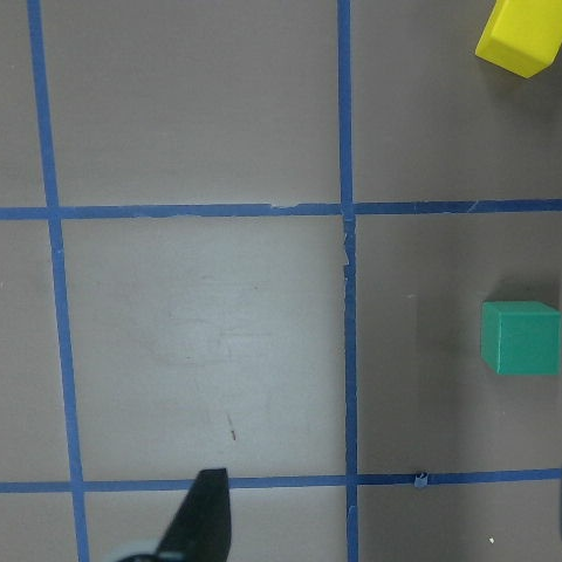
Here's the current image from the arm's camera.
What's the left/right, up/down, in/out move that gets the jaws onto the yellow block? Don't use digits.
Answer:
Right: eleven centimetres, up: twenty-one centimetres, forward: twenty-four centimetres
